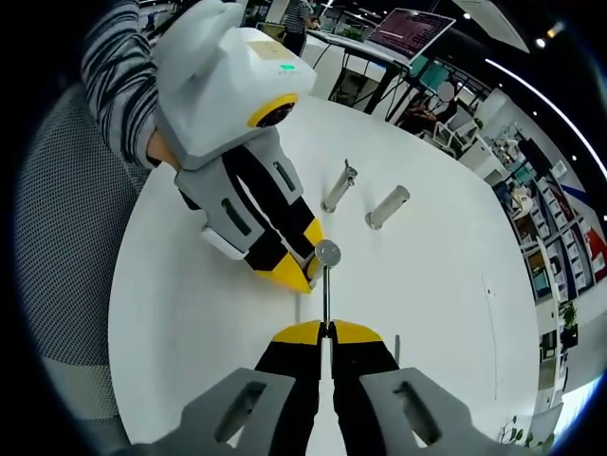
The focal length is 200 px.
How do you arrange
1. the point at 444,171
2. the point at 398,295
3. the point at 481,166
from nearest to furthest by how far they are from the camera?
the point at 398,295
the point at 444,171
the point at 481,166

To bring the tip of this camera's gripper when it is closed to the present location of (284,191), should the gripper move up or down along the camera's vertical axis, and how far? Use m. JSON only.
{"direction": "up", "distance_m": 0.092}

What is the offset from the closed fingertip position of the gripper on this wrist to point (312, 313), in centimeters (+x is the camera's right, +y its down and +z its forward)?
(-0.7, 1.2, 4.8)

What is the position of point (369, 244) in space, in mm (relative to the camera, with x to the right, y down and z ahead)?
(65, 15, 235)

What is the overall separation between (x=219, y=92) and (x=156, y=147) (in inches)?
2.71

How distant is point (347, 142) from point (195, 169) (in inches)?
11.88

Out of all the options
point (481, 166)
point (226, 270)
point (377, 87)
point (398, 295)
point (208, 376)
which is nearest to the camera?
point (208, 376)

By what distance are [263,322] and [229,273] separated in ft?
0.172

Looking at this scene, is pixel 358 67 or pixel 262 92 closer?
pixel 262 92

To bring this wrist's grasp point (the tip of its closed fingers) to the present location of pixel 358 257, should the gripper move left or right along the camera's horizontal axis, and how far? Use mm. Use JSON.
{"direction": "right", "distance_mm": 43}

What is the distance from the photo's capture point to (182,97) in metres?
0.064

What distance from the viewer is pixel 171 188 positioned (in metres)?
0.181

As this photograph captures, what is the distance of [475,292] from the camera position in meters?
0.270

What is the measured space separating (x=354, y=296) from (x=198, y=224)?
0.172 metres

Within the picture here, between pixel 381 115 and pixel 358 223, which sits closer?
pixel 358 223

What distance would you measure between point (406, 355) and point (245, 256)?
0.651 feet

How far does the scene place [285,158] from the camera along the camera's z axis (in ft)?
0.478

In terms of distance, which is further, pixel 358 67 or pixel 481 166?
pixel 481 166

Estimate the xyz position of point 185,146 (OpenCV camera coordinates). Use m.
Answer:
(-0.065, -0.043, 0.078)

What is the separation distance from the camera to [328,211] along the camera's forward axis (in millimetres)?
237

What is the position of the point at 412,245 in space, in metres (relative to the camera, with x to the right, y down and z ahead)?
(0.136, 0.019, 0.261)

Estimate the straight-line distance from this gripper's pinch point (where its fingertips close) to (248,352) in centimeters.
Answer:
7.1

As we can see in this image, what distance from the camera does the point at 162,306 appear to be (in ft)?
0.417

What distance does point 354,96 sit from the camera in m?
1.945

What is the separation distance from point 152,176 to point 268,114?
0.202 m

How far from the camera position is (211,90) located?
61 mm

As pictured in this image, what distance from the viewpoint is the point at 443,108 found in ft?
5.002
